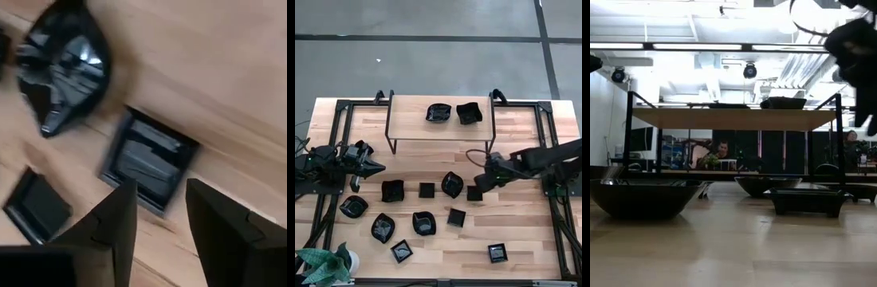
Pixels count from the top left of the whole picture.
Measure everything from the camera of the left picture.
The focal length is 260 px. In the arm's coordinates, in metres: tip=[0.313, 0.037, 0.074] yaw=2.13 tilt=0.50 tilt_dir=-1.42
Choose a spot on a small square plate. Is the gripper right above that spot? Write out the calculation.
Small square plate: pixel (147, 163)
Where the gripper would land: (210, 151)
Error right in the image ≈ -0.039 m
Error up in the image ≈ -0.008 m
Image right, in the arm's axes = (cos(yaw), sin(yaw)) = (cos(2.13), sin(2.13)) = (-0.531, 0.848)
Image up, in the arm's axes = (-sin(yaw), cos(yaw)) = (-0.848, -0.531)
Move = error right × image right + error up × image up = -0.039 × (-0.531, 0.848) + (-0.008) × (-0.848, -0.531) = (0.027, -0.029) m
Goal = tip + move = (0.313, 0.037) + (0.027, -0.029) = (0.340, 0.008) m
Length of the move = √(0.027² + (-0.029)²) = 0.040 m
Lined up (within 0.02 m)? 0.040 ≥ 0.02, so no
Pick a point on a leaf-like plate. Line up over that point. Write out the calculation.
Leaf-like plate: pixel (64, 68)
Where the gripper would land: (210, 151)
Error right in the image ≈ -0.099 m
Error up in the image ≈ 0.060 m
Image right, in the arm's axes = (cos(yaw), sin(yaw)) = (cos(2.13), sin(2.13)) = (-0.531, 0.848)
Image up, in the arm's axes = (-sin(yaw), cos(yaw)) = (-0.848, -0.531)
Move = error right × image right + error up × image up = -0.099 × (-0.531, 0.848) + 0.060 × (-0.848, -0.531) = (0.002, -0.116) m
Goal = tip + move = (0.313, 0.037) + (0.002, -0.116) = (0.315, -0.079) m
Length of the move = √(0.002² + (-0.116)²) = 0.116 m
Already lined up (within 0.02 m)? 0.116 ≥ 0.02, so no
